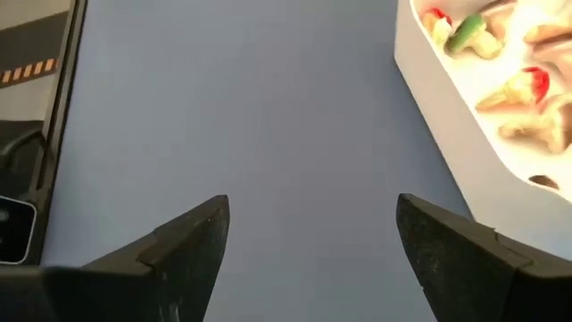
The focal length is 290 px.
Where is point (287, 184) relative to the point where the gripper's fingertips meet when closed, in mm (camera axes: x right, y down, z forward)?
(-10, -2, 91)

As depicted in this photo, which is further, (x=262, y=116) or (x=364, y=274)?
(x=262, y=116)

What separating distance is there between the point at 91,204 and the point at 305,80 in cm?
19.4

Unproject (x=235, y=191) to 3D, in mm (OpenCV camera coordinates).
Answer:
(-36, 22, 205)

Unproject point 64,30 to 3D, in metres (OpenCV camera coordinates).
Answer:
(-0.248, -0.145, 0.321)

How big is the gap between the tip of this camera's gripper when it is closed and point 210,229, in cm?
4.1

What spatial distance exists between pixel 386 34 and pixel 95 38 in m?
0.302

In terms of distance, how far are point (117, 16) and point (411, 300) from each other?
1.280 ft

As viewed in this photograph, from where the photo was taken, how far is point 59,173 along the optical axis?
0.240 metres

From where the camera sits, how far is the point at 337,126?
214mm

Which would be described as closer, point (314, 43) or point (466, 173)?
point (466, 173)

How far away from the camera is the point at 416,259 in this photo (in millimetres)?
98

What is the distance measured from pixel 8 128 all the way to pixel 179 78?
0.553 ft

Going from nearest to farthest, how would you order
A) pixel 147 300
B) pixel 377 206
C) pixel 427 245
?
1. pixel 147 300
2. pixel 427 245
3. pixel 377 206

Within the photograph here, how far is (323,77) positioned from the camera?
235 millimetres

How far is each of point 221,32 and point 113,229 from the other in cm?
19.9

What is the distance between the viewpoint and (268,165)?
210 mm

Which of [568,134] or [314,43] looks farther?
[314,43]

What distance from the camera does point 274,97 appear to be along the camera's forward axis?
0.235m

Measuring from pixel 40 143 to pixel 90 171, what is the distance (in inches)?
2.34

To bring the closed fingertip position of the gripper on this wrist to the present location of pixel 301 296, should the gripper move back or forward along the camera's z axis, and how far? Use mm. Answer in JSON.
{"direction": "forward", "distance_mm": 60}

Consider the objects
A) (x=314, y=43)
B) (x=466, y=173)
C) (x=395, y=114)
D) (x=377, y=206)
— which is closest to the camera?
(x=466, y=173)

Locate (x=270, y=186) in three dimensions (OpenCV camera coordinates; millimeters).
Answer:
(-11, 18, 203)

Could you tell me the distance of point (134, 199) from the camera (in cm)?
21.7

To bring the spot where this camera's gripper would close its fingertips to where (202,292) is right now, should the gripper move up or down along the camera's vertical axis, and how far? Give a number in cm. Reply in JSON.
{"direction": "down", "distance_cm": 1.9}

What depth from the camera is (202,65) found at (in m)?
0.265

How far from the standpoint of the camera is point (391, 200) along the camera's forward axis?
7.23 inches
